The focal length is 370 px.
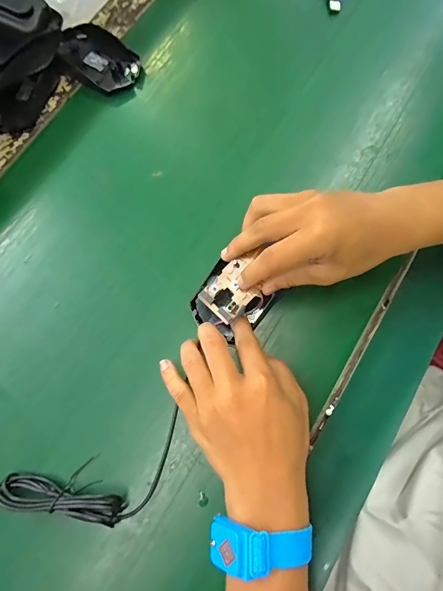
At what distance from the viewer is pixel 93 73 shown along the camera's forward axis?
17.02 inches

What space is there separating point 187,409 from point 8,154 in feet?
1.115

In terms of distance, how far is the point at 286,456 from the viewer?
255 mm

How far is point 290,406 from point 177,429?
0.104m

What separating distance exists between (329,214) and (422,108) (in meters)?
0.239

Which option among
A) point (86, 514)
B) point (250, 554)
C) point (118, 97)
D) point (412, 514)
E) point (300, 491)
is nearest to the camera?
point (250, 554)

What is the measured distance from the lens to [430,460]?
0.377m

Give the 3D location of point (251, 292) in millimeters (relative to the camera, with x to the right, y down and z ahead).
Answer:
(26, -2, 315)

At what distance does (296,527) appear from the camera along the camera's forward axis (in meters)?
0.241

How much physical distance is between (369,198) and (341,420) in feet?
0.591

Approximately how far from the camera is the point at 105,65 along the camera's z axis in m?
0.428

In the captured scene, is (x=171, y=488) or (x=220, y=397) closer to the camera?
(x=220, y=397)

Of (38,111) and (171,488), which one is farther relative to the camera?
(38,111)

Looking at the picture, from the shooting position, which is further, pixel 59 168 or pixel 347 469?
pixel 59 168

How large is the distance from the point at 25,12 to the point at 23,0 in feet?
0.044

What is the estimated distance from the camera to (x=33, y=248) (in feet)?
1.226

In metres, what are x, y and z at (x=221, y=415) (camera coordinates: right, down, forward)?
(0.000, 0.084, 0.260)

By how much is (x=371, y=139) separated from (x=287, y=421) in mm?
301

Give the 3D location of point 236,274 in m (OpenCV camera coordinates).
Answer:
(0.013, -0.018, 0.319)

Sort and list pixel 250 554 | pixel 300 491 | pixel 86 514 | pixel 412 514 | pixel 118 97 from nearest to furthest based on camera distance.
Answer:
pixel 250 554 → pixel 300 491 → pixel 86 514 → pixel 412 514 → pixel 118 97

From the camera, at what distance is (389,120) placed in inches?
15.42

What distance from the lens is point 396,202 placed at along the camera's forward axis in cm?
27.9

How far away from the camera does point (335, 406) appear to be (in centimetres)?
31.3
